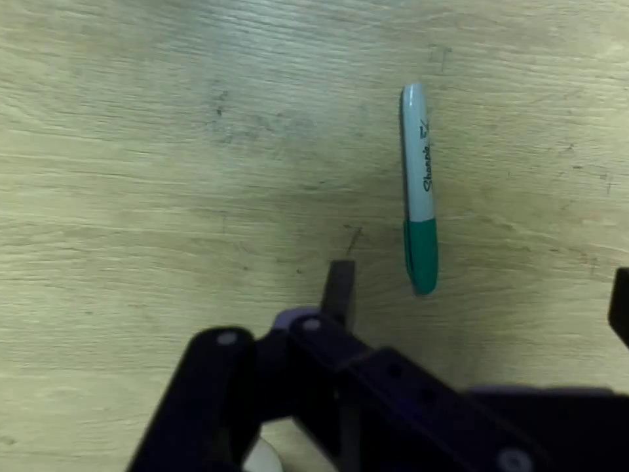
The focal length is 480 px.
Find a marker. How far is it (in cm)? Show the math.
Position in the image: (421, 186)
Opposite edges: (413, 83), (423, 295)
Apparent span = sqrt((423 - 413)**2 + (295 - 83)**2) = 212 px
Actual span ~ 13.9 cm
Distance from the camera = focal length * actual span / apparent span = 480 * 13.9 / 212 = 31.5 cm
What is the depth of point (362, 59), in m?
0.300
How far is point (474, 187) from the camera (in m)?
0.330
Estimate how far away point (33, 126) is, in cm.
28.9
